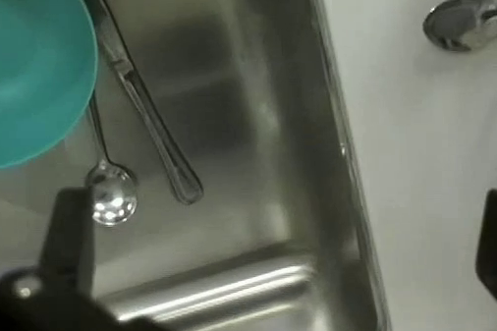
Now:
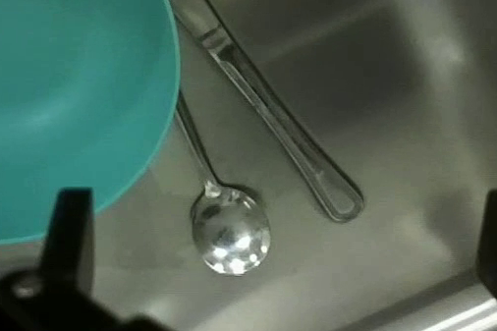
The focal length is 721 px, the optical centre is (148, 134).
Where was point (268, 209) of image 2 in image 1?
[139, 186]
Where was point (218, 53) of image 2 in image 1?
[123, 75]
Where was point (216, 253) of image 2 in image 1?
[97, 207]
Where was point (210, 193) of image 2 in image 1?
[101, 166]
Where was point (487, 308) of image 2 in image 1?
[268, 276]
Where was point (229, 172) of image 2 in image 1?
[116, 155]
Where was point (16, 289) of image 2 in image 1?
on the gripper
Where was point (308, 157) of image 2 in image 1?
[170, 155]
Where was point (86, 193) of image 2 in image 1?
on the gripper
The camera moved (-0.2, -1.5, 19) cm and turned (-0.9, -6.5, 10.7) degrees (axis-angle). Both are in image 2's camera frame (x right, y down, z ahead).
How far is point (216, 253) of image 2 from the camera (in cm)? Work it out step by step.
Same point in image 1: (97, 207)
Lens distortion: small
Without the rotation = (97, 207) rotated by (0.9, 6.5, -10.7) degrees = (192, 196)
Shift in y = 196 − 253 = -57 px
Pixels from centre = 196 − 134 = 62 px
Depth = (focal length × move down − pixels from centre × move ahead) / shift = (721 × (-1.5) − 62 × 19) / (-57) = (-1081.5 − 1178) / (-57) = -2259.5 / (-57) = 39.6 cm
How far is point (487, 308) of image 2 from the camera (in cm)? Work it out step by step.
Same point in image 1: (268, 276)
Lens distortion: small
Without the rotation = (268, 276) rotated by (0.9, 6.5, -10.7) degrees = (377, 235)
Shift in x = 377 − 487 = -110 px
Pixels from centre = 377 − 148 = 229 px
Depth = (focal length × move right − pixels from centre × move ahead) / shift = (721 × (-0.2) − 229 × 19) / (-110) = (-144.2 − 4351) / (-110) = -4495.2 / (-110) = 40.9 cm
